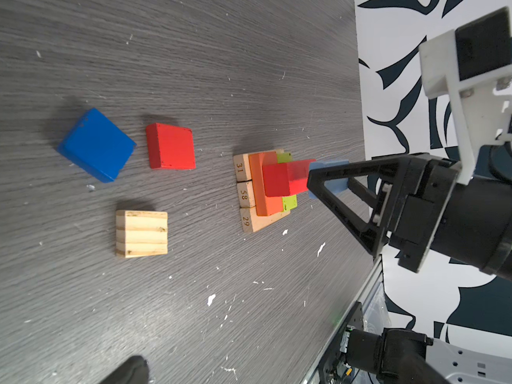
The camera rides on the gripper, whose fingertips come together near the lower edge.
Estimate depth: the red cube seen at (169, 139). Reply in plain English. About 19.1 cm from the camera.
Left or right of the claw is the red cube seen at (169, 139)? Reply in plain English. Hmm, left.
In its own camera frame, must the tool tip rise or drop to point straight at the red cube seen at (169, 139)? Reply in plain English. Move the hand up.
Please state the horizontal and vertical adjustment that aligns the gripper's axis with the dark blue block seen at (96, 146). Reply in plain English. 10.0 cm to the left and 5.6 cm up, roughly.
Distance from the jaw tips to the dark blue block seen at (96, 146) along the approach axis? Reply in plain English. The dark blue block seen at (96, 146): 9.5 cm.
